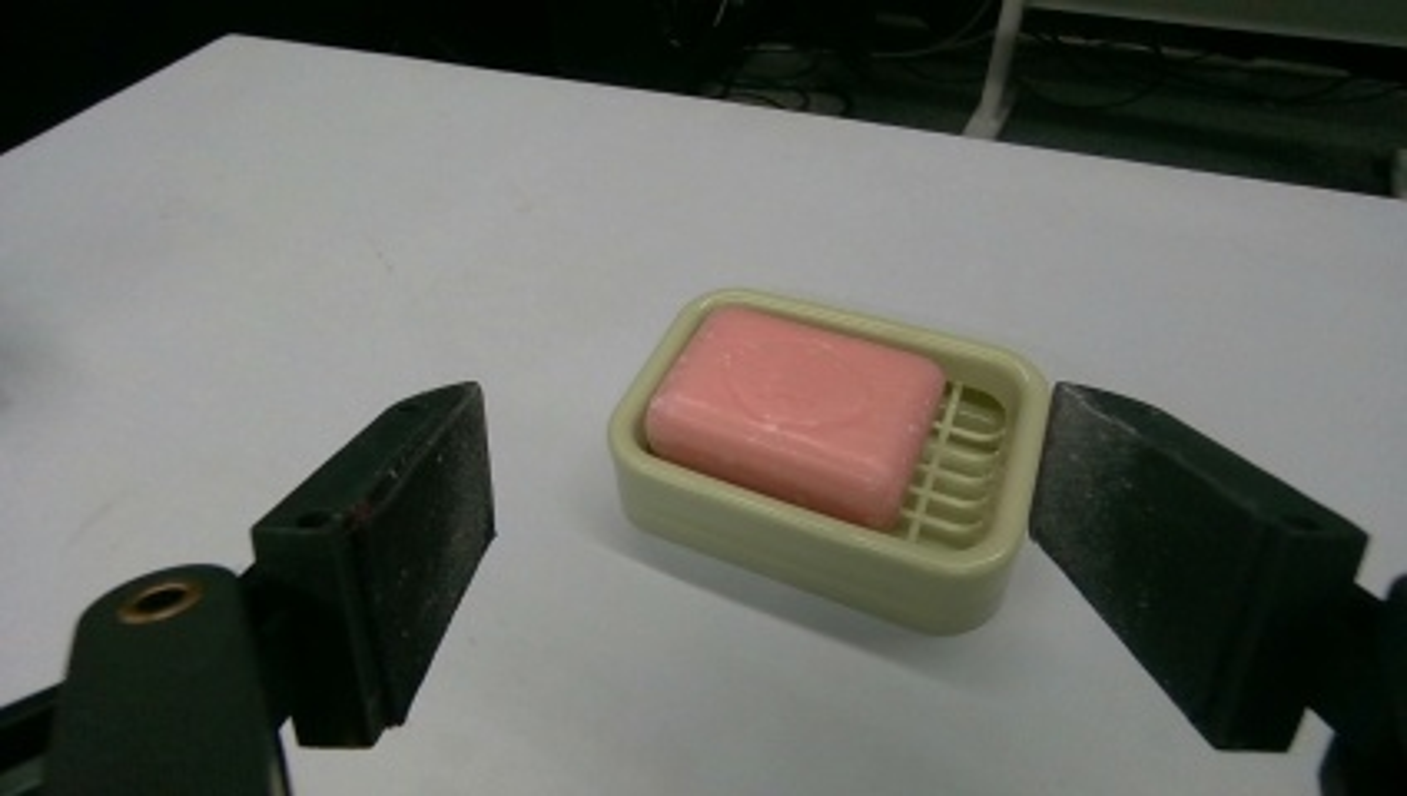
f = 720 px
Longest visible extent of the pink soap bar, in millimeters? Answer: 75 millimeters.
